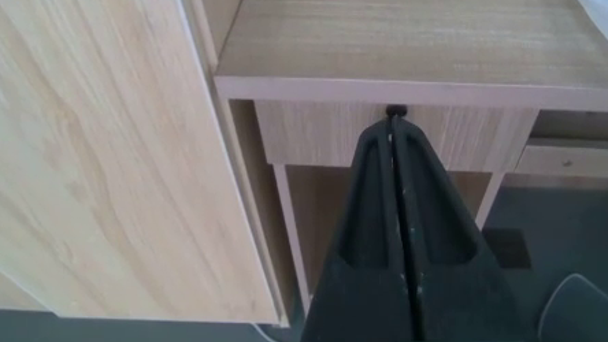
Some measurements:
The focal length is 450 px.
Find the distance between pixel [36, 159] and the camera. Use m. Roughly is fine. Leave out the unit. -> 0.56
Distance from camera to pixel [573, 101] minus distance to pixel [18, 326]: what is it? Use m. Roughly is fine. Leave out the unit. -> -0.58
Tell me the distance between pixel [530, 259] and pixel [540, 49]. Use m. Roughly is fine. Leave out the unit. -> 0.80
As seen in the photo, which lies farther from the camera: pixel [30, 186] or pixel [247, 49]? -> pixel [30, 186]
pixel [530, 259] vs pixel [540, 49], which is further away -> pixel [530, 259]
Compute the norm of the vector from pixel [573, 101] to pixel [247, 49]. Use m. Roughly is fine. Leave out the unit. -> 0.33
